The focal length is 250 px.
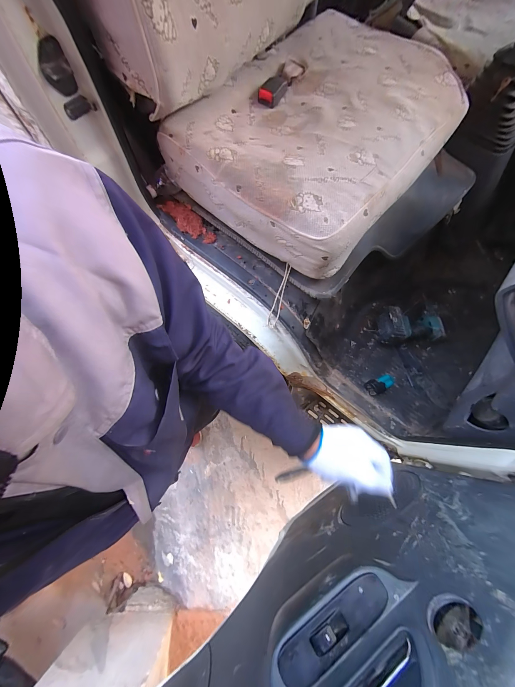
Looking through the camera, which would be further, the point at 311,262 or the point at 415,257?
the point at 415,257

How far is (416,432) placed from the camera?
29.61 inches

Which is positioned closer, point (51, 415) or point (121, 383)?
point (51, 415)

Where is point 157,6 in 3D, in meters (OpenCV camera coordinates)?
(-0.155, -0.522, 0.395)

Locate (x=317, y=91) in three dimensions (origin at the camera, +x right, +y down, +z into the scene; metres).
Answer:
(0.149, -0.628, 0.635)

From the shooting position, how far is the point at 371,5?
78.6cm

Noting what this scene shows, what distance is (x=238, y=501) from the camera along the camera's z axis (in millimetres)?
1210

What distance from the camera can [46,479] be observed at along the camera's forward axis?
0.562ft

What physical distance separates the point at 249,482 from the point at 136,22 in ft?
4.855

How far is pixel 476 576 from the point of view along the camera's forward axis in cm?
26.9

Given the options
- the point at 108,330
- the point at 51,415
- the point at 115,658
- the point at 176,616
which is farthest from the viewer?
the point at 176,616

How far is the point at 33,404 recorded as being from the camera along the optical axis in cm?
14.1

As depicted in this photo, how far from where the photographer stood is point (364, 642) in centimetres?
27.2

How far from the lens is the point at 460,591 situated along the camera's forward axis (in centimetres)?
26.4

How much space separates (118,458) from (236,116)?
0.766 metres

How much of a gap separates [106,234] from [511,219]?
4.529 ft

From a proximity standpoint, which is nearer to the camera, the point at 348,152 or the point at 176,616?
the point at 348,152

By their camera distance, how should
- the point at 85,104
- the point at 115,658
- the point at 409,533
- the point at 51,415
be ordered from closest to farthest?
the point at 51,415 → the point at 409,533 → the point at 85,104 → the point at 115,658

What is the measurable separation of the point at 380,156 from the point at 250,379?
53.7 centimetres

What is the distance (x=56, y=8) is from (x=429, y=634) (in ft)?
3.141

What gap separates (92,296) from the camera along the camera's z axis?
6.97 inches

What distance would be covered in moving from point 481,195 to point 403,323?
1.396 feet

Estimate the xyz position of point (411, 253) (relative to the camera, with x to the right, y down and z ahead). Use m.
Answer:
(0.499, -0.289, 0.813)
